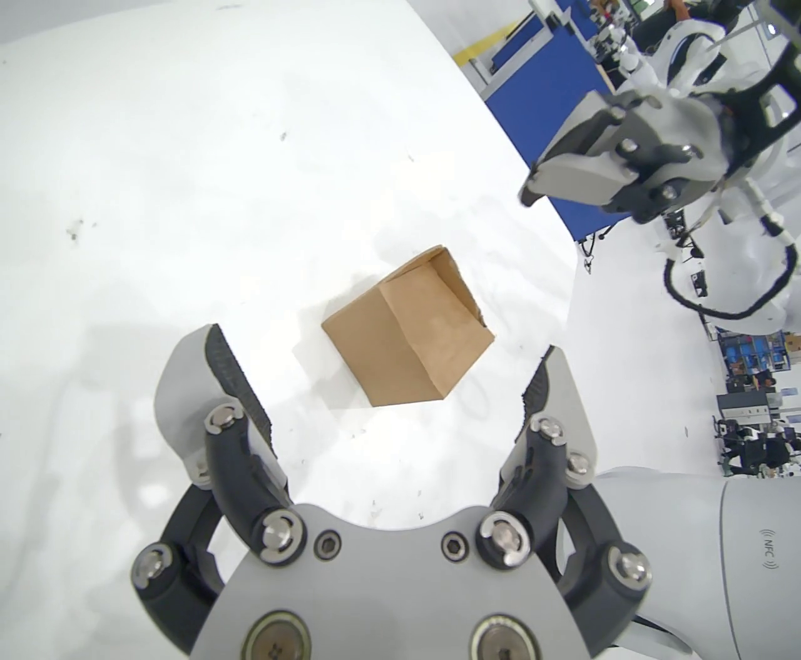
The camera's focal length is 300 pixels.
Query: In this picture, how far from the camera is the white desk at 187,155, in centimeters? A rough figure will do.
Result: Roughly 20 cm
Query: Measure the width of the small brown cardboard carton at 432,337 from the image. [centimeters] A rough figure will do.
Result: Roughly 11 cm
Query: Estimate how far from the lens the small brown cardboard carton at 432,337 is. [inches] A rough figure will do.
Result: Roughly 8 in
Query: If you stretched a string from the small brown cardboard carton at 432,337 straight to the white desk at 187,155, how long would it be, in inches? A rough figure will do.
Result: Roughly 8 in
